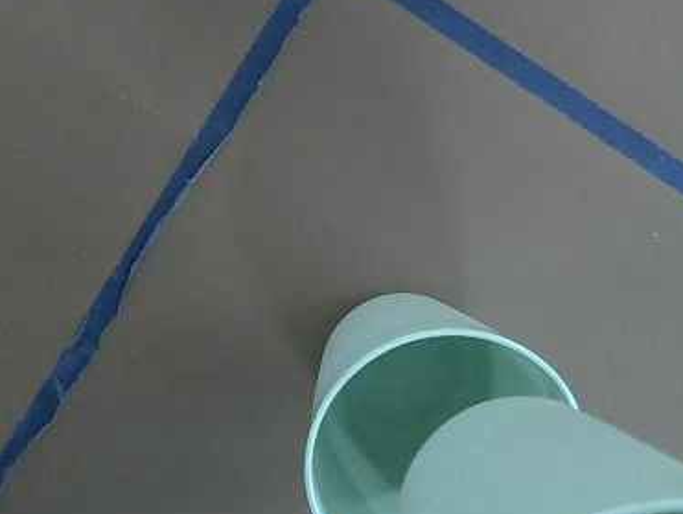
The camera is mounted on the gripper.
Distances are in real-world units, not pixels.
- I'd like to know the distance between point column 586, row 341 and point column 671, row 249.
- approx 45 millimetres
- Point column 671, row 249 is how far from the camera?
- I'd estimate 308 millimetres.
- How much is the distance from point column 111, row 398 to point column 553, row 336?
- Somewhere around 158 millimetres.
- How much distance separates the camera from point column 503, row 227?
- I'd say 300 millimetres.
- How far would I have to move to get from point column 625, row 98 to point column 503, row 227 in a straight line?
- Roughly 62 millimetres in a straight line.
